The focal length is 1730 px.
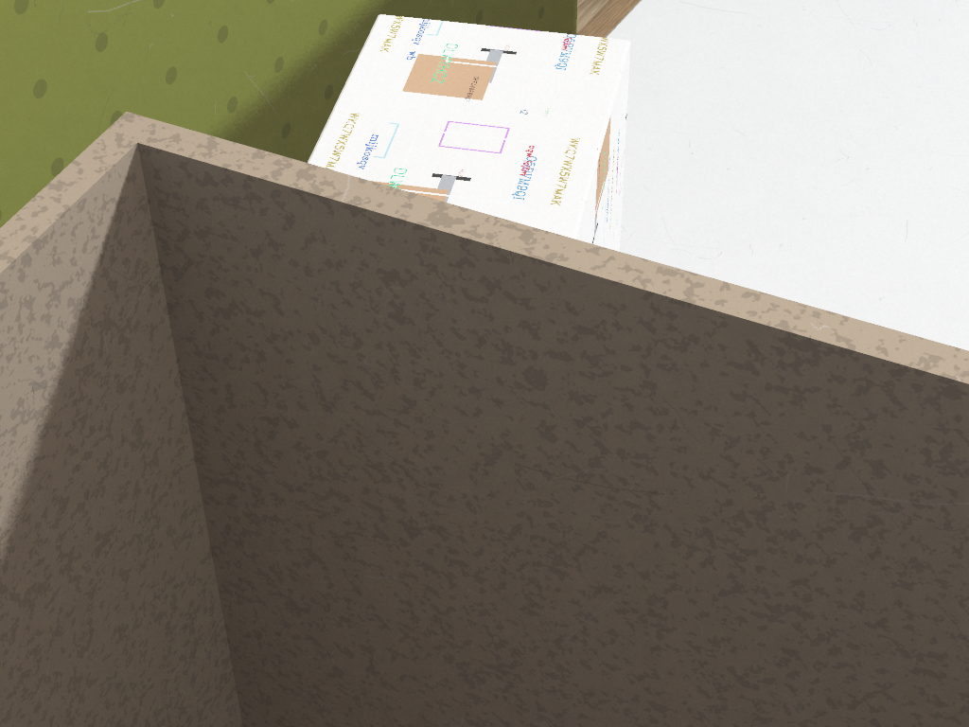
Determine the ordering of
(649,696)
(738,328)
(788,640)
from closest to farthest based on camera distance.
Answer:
1. (738,328)
2. (788,640)
3. (649,696)

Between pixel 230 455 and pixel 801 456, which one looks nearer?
pixel 801 456

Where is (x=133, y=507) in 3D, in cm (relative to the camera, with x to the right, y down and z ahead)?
(-7.6, 3.1, 37.7)

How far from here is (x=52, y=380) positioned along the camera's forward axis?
333 millimetres

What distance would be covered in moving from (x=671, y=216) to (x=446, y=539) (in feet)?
1.062

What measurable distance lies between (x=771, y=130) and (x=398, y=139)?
356 mm

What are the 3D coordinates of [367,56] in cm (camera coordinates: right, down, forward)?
(-2.8, -7.3, 41.3)

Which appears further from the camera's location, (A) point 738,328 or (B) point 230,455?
(B) point 230,455

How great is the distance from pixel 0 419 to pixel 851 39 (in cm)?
53.1

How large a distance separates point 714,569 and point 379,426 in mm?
75

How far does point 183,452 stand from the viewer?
1.282ft

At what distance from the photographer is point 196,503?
1.325 feet

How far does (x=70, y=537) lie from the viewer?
0.356 m

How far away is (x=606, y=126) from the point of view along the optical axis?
0.392 m

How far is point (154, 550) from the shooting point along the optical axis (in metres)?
0.392

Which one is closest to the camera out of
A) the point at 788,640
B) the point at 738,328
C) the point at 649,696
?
the point at 738,328

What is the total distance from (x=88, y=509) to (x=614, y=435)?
0.112m

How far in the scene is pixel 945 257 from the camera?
2.142 feet

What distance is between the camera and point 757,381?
1.000ft

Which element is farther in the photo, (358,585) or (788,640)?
(358,585)

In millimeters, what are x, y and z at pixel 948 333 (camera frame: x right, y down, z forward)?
(166, -11, 621)

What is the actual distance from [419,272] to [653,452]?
5.6 centimetres

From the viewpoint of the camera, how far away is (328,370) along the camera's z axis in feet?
1.165
